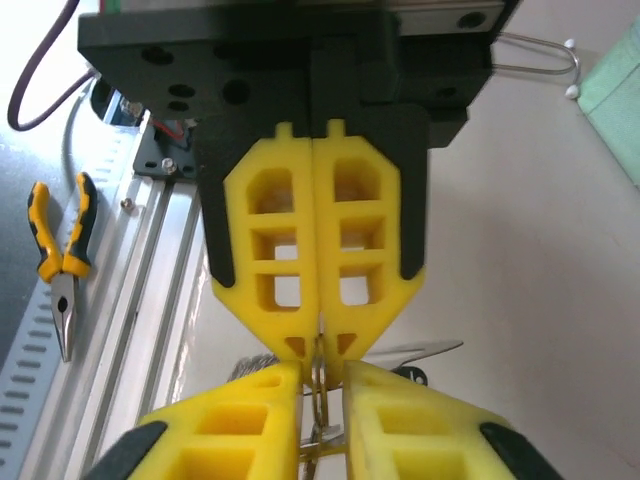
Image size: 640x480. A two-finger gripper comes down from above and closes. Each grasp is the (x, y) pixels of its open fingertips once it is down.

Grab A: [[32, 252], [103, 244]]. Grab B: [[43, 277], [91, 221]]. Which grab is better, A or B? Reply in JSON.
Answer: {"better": "A", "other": "finger_hits_object"}

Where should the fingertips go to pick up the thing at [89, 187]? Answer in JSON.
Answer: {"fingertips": [[34, 273], [105, 258]]}

